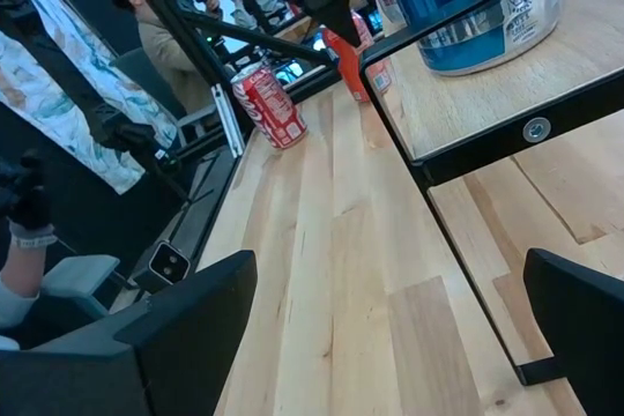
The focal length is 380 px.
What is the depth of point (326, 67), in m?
0.77
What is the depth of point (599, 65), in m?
0.11
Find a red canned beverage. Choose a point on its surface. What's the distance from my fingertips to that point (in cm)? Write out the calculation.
Where the fingertips would meet: at (400, 273), depth ≈ 10.9 cm
Red canned beverage: at (260, 93), depth ≈ 55.4 cm
Ahead = object depth − fingertip depth = 55.4 − 10.9 = 44.5 cm
Right of the fingertips ≈ -16.3 cm
Down from the fingertips ≈ -19.1 cm
Total distance = √(ahead² + right² + down²) = √(44.5² + (-16.3)² + (-19.1)²) = 51.1 cm
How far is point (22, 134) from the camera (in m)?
1.94
